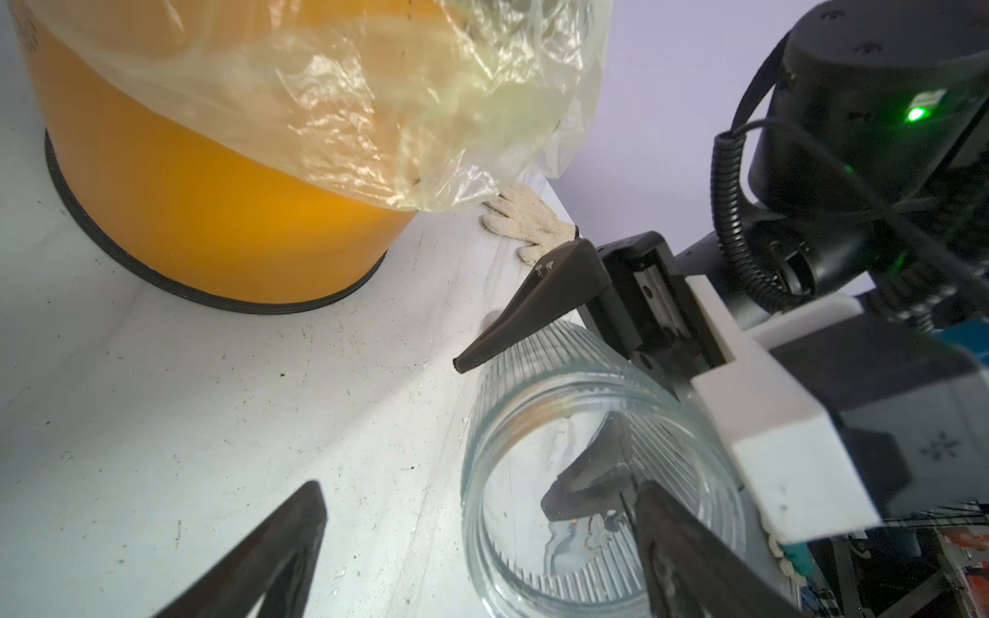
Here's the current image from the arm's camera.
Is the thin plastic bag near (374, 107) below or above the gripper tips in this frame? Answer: The thin plastic bag near (374, 107) appears above the gripper tips in the frame.
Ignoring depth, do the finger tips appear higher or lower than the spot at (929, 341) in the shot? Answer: The finger tips are lower in the shot.
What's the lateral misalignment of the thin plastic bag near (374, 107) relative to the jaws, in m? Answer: My estimate is 0.032 meters to the left.
